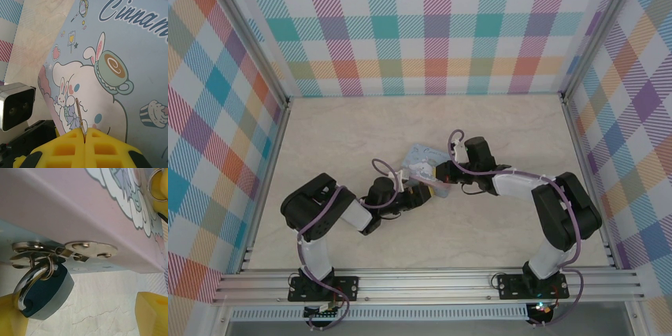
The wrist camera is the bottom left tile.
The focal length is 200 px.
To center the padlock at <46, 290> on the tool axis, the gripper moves 15 mm left and 13 mm up.
